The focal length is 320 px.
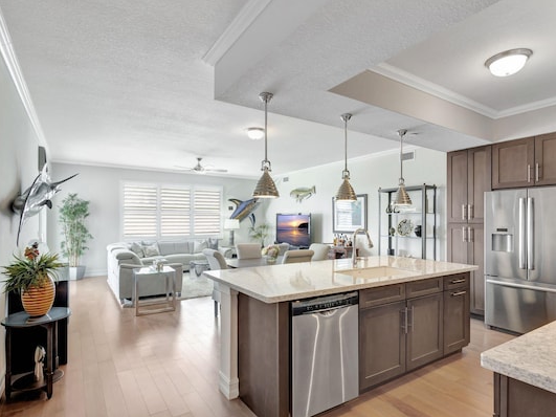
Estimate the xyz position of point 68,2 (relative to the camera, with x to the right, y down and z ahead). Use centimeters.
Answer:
(-130, -128, 198)

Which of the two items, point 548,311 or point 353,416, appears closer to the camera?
point 353,416

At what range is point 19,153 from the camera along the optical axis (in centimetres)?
338

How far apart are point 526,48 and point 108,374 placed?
447 cm

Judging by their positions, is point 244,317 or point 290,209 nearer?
point 244,317

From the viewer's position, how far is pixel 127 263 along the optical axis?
5.27 m

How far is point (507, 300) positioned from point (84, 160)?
852 cm

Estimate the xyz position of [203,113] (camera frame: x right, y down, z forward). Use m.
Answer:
(-0.93, -1.20, 4.02)

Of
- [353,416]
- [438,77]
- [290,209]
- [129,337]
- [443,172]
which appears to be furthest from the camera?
[290,209]

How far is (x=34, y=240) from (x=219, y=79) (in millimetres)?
3787

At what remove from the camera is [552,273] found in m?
3.44

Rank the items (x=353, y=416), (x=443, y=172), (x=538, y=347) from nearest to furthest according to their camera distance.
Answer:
(x=538, y=347) → (x=353, y=416) → (x=443, y=172)

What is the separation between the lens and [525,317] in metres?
3.64

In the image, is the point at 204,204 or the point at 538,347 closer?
the point at 538,347

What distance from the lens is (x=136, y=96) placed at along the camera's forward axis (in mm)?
3485

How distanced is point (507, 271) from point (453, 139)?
1.71 metres

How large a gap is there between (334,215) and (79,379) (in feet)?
19.2

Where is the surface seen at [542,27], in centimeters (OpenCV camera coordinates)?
(185, -126, 219)

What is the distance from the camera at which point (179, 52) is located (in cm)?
255

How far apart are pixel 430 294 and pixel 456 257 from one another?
1.84 meters

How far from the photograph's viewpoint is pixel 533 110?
12.2ft

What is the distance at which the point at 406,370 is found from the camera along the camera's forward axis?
2769mm

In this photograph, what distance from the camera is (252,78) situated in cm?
230
